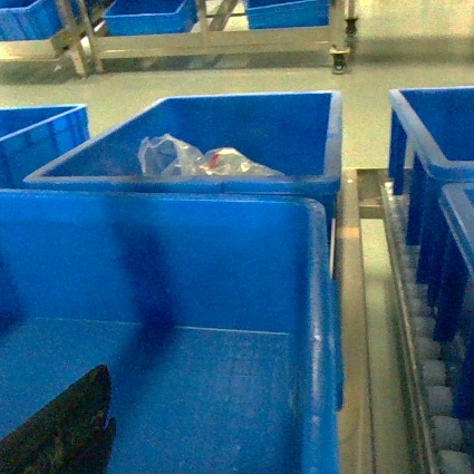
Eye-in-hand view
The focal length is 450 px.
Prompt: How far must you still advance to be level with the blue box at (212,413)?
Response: Approx. 21.1 centimetres.

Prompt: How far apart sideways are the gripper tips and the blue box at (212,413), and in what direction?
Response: 4.9 centimetres to the left.

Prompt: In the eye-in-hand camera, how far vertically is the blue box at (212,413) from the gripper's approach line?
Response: 24.0 centimetres down.

